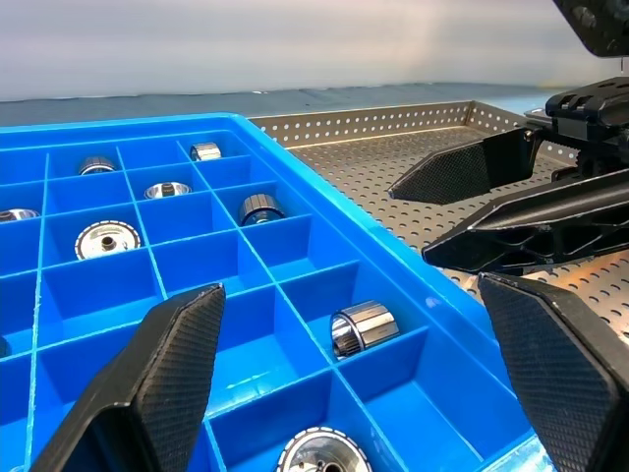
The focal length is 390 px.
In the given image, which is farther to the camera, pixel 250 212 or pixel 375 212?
pixel 375 212

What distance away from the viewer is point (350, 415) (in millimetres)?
159

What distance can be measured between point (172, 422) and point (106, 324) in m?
0.175

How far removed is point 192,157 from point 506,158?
26.3 cm

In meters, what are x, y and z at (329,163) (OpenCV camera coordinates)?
(0.017, -0.093, 0.465)

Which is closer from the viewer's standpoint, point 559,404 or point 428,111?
point 559,404

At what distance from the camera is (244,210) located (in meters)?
0.267

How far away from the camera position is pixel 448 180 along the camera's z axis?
18.5 centimetres

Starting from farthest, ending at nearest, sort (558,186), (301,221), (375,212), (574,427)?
(375,212), (301,221), (558,186), (574,427)

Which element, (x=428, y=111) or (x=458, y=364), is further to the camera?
(x=428, y=111)

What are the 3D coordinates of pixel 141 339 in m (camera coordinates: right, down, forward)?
(-0.032, 0.018, 0.071)

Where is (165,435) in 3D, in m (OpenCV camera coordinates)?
(-0.026, 0.034, 0.066)

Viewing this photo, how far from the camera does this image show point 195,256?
0.777 ft

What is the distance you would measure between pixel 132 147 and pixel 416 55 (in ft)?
2.156

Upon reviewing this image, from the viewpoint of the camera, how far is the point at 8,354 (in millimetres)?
182

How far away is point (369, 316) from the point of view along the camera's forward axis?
18.8 cm

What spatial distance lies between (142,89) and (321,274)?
57.2 centimetres

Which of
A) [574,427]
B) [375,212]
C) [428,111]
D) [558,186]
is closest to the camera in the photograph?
[574,427]

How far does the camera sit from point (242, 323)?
0.206 metres

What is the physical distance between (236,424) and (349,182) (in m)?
0.309

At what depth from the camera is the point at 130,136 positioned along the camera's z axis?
1.078 feet

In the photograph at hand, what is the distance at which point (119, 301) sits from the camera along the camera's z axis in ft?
0.747

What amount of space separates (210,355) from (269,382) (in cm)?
11.7
